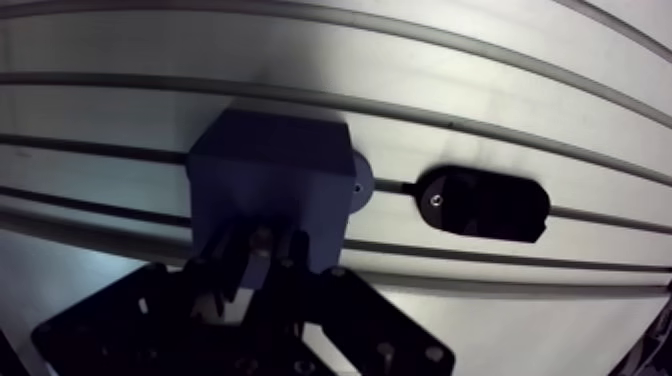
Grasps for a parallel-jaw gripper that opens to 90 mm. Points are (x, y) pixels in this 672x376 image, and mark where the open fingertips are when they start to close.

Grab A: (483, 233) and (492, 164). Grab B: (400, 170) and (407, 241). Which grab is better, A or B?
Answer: A

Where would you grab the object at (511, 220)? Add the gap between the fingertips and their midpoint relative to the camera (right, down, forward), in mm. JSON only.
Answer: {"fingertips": [[492, 245], [494, 149]], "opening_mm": 78, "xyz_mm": [110, 2, 245]}

